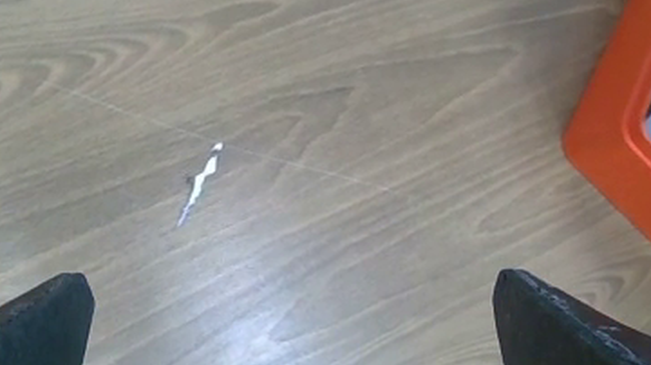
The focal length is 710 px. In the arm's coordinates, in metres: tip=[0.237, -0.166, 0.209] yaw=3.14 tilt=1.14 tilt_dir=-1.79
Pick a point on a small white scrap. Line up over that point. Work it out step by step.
Small white scrap: at (212, 163)
Spot straight below the gripper: (110, 323)
Error right in the picture ≈ 0.047 m
Error up in the picture ≈ 0.081 m
Picture right, in the arm's axes = (cos(yaw), sin(yaw)) = (cos(3.14), sin(3.14)) = (-1.000, 0.002)
Picture up, in the arm's axes = (-sin(yaw), cos(yaw)) = (-0.002, -1.000)
Move = error right × picture right + error up × picture up = 0.047 × (-1.000, 0.002) + 0.081 × (-0.002, -1.000) = (-0.047, -0.081) m
Target = tip + move = (0.237, -0.166) + (-0.047, -0.081) = (0.190, -0.247) m
Distance to move = √((-0.047)² + (-0.081)²) = 0.094 m
Lined up already (within 0.02 m)? 0.094 ≥ 0.02, so no
